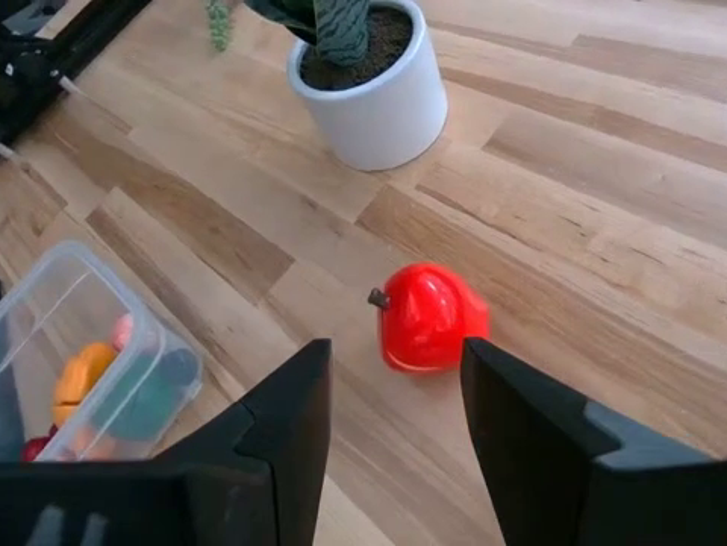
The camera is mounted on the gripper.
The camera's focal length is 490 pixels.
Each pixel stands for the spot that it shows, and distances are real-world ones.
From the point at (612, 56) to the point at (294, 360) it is 343 millimeters.
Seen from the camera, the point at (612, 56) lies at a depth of 334 millimeters.
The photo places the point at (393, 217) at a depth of 339 millimeters.
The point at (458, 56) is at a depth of 385 millimeters.
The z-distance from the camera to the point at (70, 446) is 247 millimeters.
